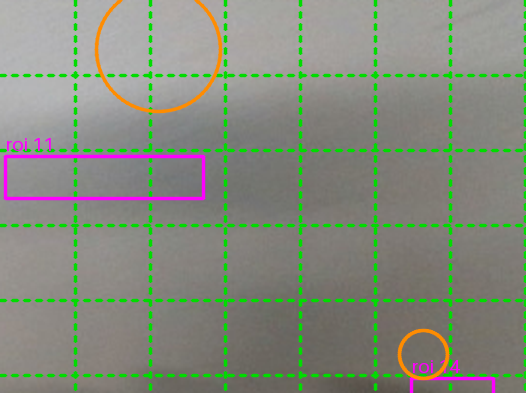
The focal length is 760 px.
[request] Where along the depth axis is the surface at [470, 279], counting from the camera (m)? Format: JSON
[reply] {"value_m": 0.189}
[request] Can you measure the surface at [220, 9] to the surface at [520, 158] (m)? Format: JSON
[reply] {"value_m": 0.082}
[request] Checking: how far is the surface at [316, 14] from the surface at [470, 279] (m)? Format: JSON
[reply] {"value_m": 0.074}
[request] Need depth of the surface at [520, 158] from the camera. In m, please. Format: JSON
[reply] {"value_m": 0.181}
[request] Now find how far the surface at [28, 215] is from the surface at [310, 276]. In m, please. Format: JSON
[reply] {"value_m": 0.091}
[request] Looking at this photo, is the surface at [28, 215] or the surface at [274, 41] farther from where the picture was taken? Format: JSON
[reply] {"value": "surface at [28, 215]"}
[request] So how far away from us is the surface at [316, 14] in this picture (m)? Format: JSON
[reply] {"value_m": 0.192}
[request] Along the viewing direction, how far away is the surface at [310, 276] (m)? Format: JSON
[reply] {"value_m": 0.202}
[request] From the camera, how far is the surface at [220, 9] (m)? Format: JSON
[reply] {"value_m": 0.200}
